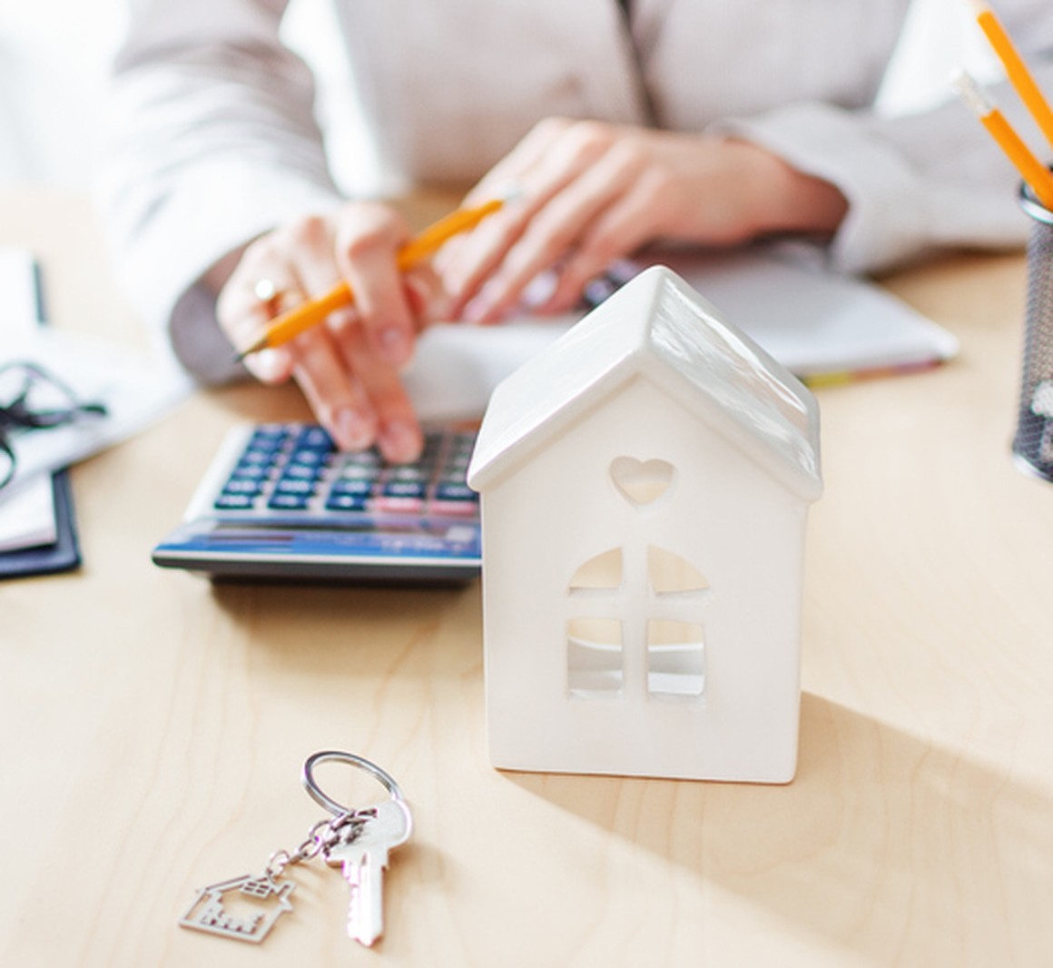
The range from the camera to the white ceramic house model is 54.9cm.
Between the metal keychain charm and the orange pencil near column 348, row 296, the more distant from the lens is the orange pencil.
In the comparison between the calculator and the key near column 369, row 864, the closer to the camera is the key.
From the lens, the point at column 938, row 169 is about 95.1cm away.
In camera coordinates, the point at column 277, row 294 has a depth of 81.2cm.
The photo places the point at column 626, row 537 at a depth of 54.9cm.
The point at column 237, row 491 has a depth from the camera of 69.7cm.
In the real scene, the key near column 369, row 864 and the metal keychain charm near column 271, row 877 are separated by 2.9cm, point to point.
